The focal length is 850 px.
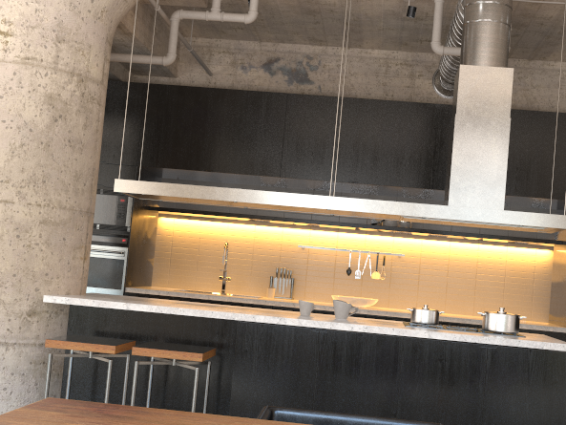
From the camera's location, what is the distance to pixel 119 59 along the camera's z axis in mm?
7385

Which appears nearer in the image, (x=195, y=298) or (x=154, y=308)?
(x=154, y=308)

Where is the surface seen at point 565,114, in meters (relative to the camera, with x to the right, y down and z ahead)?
(2.74, -0.95, 8.15)

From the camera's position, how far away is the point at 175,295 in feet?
27.7

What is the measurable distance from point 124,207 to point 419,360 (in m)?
4.11

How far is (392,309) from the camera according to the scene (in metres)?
8.78

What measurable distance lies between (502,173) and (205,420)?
362cm

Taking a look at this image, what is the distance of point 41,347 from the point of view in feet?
19.2

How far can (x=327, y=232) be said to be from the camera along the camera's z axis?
932cm

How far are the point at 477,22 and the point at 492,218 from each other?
1384mm

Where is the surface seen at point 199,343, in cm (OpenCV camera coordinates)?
(-58, 92, 592)

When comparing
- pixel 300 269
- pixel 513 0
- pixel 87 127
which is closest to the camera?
pixel 87 127

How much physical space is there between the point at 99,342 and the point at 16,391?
81cm

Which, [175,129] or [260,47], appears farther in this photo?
[260,47]

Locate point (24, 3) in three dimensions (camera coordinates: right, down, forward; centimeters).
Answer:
(-177, -143, 586)

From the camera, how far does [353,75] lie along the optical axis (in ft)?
31.0

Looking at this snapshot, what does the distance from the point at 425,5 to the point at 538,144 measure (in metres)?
1.75

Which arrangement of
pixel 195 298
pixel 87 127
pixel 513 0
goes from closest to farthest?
pixel 87 127 < pixel 513 0 < pixel 195 298

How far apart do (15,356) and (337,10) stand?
4467 mm

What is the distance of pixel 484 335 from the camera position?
5478 mm

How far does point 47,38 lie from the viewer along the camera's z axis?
19.3 feet

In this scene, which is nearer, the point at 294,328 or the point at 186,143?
the point at 294,328

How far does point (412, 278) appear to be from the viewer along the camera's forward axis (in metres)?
9.18
